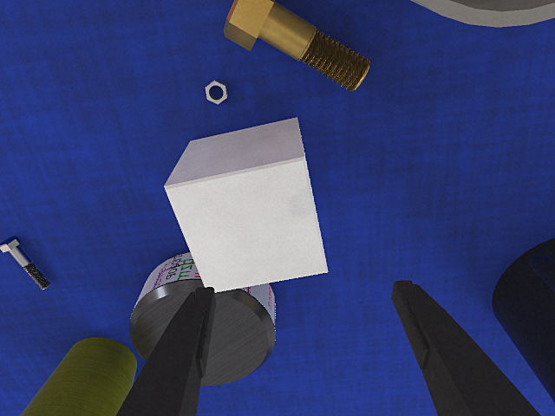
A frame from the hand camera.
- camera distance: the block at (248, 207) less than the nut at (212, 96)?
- Yes
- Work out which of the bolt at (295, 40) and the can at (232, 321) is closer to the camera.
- Going with the bolt.
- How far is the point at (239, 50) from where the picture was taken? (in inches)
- It's about 7.0 in away.
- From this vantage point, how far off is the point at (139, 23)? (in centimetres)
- Its depth is about 17.3 cm.
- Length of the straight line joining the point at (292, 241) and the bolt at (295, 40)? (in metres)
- My estimate is 0.083 m.
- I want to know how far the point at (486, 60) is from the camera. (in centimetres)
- It's about 18.2 cm away.
